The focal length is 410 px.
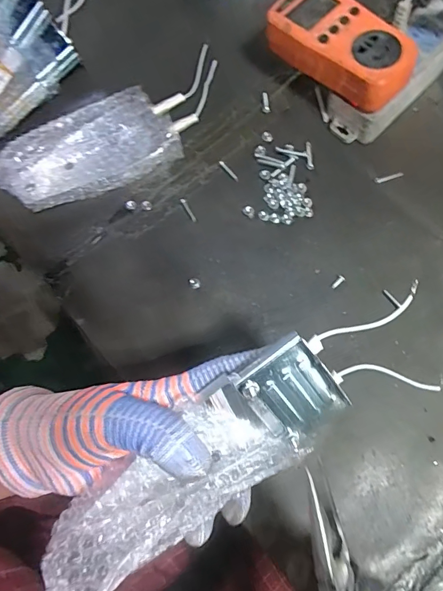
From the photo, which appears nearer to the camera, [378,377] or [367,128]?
[378,377]

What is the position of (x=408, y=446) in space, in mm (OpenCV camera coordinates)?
(147, 119, 292)

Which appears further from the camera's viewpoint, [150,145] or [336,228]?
[150,145]

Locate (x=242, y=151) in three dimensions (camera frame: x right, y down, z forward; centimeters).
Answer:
(2.6, -13.6, 40.3)

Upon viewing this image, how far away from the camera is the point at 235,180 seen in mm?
396

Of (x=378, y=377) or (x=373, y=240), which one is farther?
(x=373, y=240)

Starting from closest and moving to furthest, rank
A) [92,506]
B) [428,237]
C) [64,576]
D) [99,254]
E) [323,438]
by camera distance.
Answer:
[64,576], [92,506], [323,438], [428,237], [99,254]

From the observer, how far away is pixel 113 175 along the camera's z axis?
0.407 m

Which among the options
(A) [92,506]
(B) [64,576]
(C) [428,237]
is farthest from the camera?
(C) [428,237]

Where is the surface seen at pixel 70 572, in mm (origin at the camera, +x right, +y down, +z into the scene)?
(-68, 132, 201)

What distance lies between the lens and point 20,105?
0.443m

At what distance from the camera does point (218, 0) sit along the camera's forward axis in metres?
0.475

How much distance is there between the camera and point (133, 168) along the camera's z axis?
1.339 ft

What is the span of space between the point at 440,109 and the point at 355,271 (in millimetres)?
197

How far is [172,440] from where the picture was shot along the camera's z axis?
205mm

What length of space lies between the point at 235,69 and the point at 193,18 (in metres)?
0.082

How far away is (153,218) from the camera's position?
39.3 centimetres

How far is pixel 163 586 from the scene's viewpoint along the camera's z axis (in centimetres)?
32.7

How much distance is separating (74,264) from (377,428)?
0.293 m

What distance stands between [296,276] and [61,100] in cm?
30.3

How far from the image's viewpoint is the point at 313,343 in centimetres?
23.0

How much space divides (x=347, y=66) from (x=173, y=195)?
0.186 m

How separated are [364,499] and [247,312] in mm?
174
